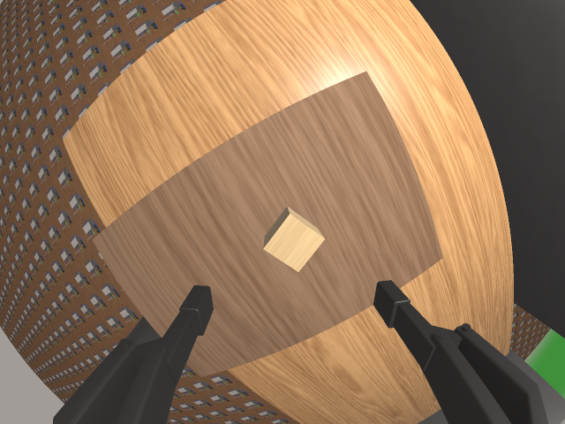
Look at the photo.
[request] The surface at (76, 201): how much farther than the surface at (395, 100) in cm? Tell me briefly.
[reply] About 86.2 cm further away.
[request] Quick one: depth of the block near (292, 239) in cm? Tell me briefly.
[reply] Around 23.4 cm.
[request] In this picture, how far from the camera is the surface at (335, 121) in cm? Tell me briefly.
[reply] Around 25.6 cm.
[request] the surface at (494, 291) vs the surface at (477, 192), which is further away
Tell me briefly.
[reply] Probably the surface at (494, 291).
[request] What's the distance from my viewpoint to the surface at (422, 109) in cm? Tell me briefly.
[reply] 25.6 cm.
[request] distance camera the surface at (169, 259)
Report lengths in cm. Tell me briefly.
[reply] 27.9 cm from the camera.
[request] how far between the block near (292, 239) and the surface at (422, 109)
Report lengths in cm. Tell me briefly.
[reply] approx 24.0 cm
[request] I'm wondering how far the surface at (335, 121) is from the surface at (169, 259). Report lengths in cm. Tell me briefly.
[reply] 26.6 cm or so.
